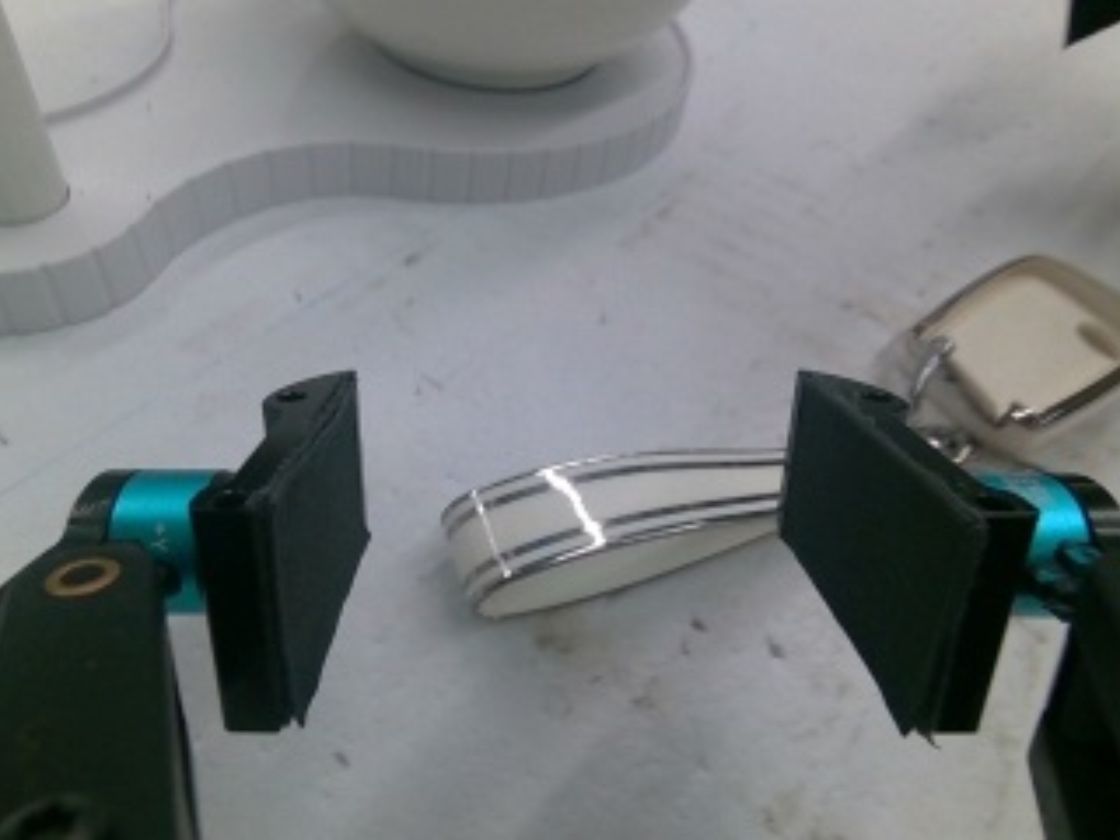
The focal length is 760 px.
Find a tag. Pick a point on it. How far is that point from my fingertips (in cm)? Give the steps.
Where the fingertips would meet: at (572, 470), depth ~ 11.4 cm
Tag: at (1034, 344), depth ~ 17.6 cm
Forward = object depth - fingertip depth = 17.6 - 11.4 = 6.2 cm
Right of the fingertips ~ 11.3 cm
Down from the fingertips ~ -2.5 cm
Distance = sqrt(forward**2 + right**2 + down**2) = sqrt(6.2**2 + 11.3**2 + (-2.5)**2) = 13.1 cm
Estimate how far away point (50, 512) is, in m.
0.13
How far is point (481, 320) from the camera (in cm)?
17.7
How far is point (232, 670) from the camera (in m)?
0.07
